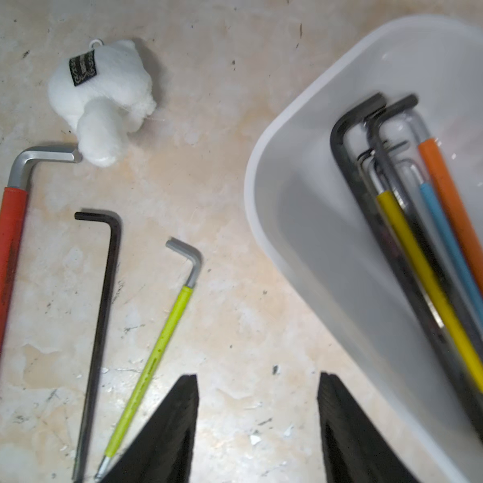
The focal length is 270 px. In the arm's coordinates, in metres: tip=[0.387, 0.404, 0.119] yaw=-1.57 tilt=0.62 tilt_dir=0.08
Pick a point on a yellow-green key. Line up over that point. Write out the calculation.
Yellow-green key: pixel (180, 247)
Going straight down, the gripper lands at: (255, 336)
Offset right in the image ≈ -0.056 m
Offset up in the image ≈ 0.060 m
Image right, in the arm's axes = (cos(yaw), sin(yaw)) = (cos(-1.57), sin(-1.57)) = (0.001, -1.000)
Image up, in the arm's axes = (-sin(yaw), cos(yaw)) = (1.000, 0.001)
Move = offset right × image right + offset up × image up = -0.056 × (0.001, -1.000) + 0.060 × (1.000, 0.001) = (0.060, 0.056) m
New position = tip + move = (0.387, 0.404) + (0.060, 0.056) = (0.447, 0.460) m
Distance to move = √(0.060² + 0.056²) = 0.082 m
Lined up already (within 0.02 m)? 0.082 ≥ 0.02, so no
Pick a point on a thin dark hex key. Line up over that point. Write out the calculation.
Thin dark hex key: pixel (107, 217)
Going straight down, the gripper lands at: (255, 336)
Offset right in the image ≈ -0.114 m
Offset up in the image ≈ 0.082 m
Image right, in the arm's axes = (cos(yaw), sin(yaw)) = (cos(-1.57), sin(-1.57)) = (0.001, -1.000)
Image up, in the arm's axes = (-sin(yaw), cos(yaw)) = (1.000, 0.001)
Move = offset right × image right + offset up × image up = -0.114 × (0.001, -1.000) + 0.082 × (1.000, 0.001) = (0.082, 0.114) m
New position = tip + move = (0.387, 0.404) + (0.082, 0.114) = (0.469, 0.518) m
Distance to move = √(0.082² + 0.114²) = 0.140 m
Lined up already (within 0.02 m)? 0.140 ≥ 0.02, so no
